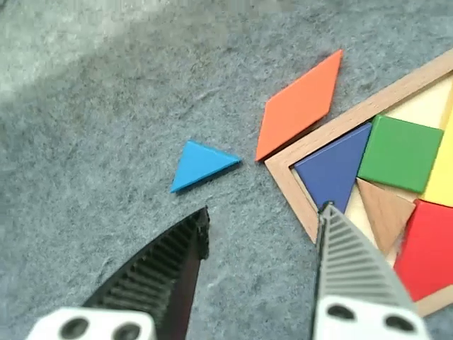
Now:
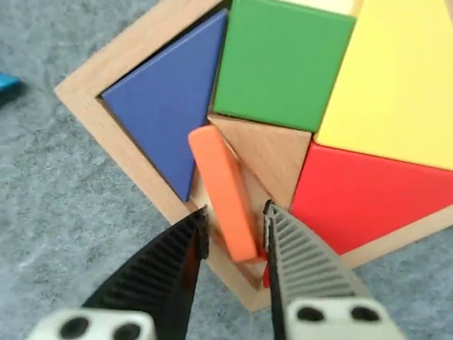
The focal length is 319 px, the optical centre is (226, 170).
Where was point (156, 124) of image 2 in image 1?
[323, 185]
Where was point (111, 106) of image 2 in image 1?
[298, 173]
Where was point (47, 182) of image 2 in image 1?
[238, 224]
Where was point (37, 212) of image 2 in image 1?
[226, 246]
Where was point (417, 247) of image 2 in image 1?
out of view
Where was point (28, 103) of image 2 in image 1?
[241, 172]
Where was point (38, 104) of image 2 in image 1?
[247, 173]
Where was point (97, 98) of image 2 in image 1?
[289, 168]
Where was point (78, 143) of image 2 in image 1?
[263, 199]
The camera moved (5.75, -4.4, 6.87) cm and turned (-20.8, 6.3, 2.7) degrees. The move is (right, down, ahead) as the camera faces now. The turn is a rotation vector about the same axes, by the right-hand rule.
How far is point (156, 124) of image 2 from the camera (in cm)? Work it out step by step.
In image 1: (323, 185)
Lens distortion: small
Corrected for the turn = (323, 185) rotated by (20.8, -6.3, -2.7) degrees = (287, 63)
Parallax in x = 287 − 156 = 131 px
Pixels from centre = 287 − 226 = 61 px
Depth = (focal length × move right − pixels from centre × move ahead) ÷ parallax = (319 × 5.75 − 61 × 6.87) ÷ 131 = (1834.25 − 419.07) ÷ 131 = 1415.18 ÷ 131 = 10.8 cm
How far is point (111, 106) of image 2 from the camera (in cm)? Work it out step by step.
In image 1: (298, 173)
Lens distortion: small
Corrected for the turn = (298, 173) rotated by (20.8, -6.3, -2.7) degrees = (262, 50)
Parallax in x = 262 − 111 = 151 px
Pixels from centre = 262 − 226 = 36 px
Depth = (focal length × move right − pixels from centre × move ahead) ÷ parallax = (319 × 5.75 − 36 × 6.87) ÷ 151 = (1834.25 − 247.32) ÷ 151 = 1586.93 ÷ 151 = 10.5 cm
